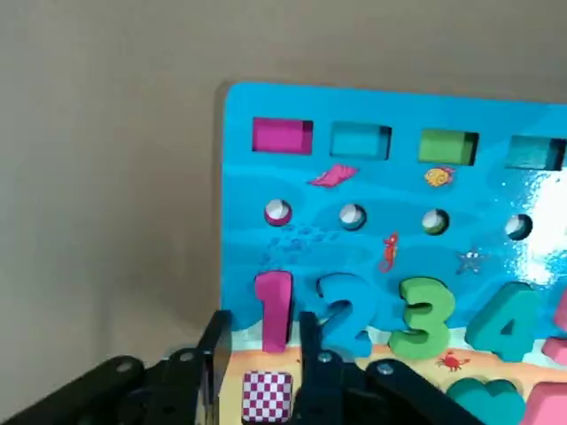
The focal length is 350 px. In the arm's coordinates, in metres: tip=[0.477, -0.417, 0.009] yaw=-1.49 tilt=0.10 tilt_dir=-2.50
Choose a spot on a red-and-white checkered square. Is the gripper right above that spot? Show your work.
Red-and-white checkered square: pixel (267, 394)
Where the gripper would land: (266, 327)
Error right in the picture ≈ -0.001 m
Error up in the picture ≈ -0.039 m
Picture right, in the arm's axes = (cos(yaw), sin(yaw)) = (cos(-1.49), sin(-1.49)) = (0.081, -0.997)
Picture up, in the arm's axes = (-sin(yaw), cos(yaw)) = (0.997, 0.081)
Move = error right × picture right + error up × picture up = -0.001 × (0.081, -0.997) + (-0.039) × (0.997, 0.081) = (-0.039, -0.002) m
New position = tip + move = (0.477, -0.417) + (-0.039, -0.002) = (0.438, -0.419) m
Length of the move = √((-0.039)² + (-0.002)²) = 0.039 m
Lined up (within 0.02 m)? 0.039 ≥ 0.02, so no
